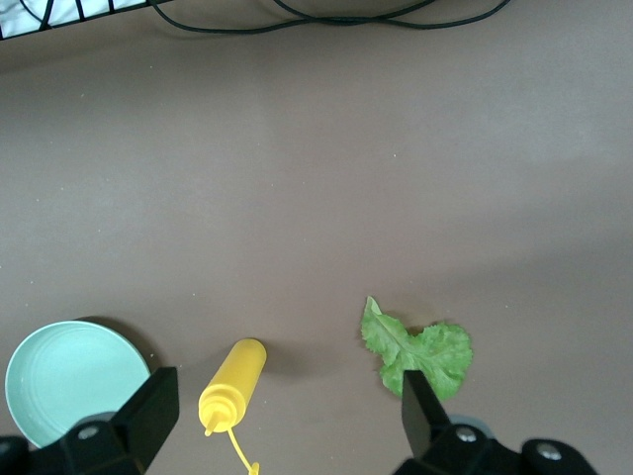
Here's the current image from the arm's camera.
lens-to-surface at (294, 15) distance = 468 millimetres
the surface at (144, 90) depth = 483 millimetres
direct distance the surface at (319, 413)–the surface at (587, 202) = 448 millimetres
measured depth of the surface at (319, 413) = 527 millimetres
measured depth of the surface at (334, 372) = 520 millimetres
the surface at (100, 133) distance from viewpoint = 491 millimetres
